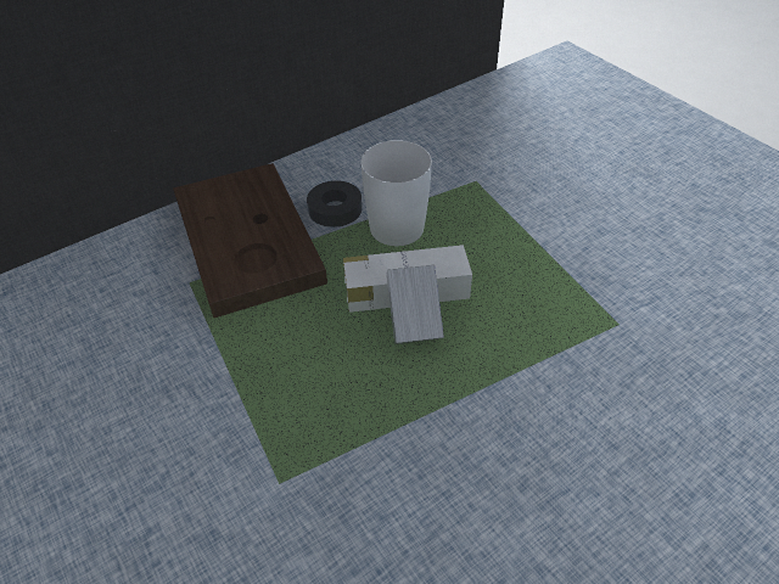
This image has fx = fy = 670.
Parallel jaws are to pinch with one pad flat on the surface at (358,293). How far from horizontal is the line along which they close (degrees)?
1°
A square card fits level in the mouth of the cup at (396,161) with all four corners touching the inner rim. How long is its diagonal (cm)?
7.8 centimetres
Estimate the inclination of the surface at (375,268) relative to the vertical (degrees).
90°
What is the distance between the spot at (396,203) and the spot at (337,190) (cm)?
13.0 centimetres
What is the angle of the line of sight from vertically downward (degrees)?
43°
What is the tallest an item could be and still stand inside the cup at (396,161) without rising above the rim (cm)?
9.8 centimetres
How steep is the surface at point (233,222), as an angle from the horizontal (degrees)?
0°
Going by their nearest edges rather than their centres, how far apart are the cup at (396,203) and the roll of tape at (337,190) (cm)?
1.7 centimetres
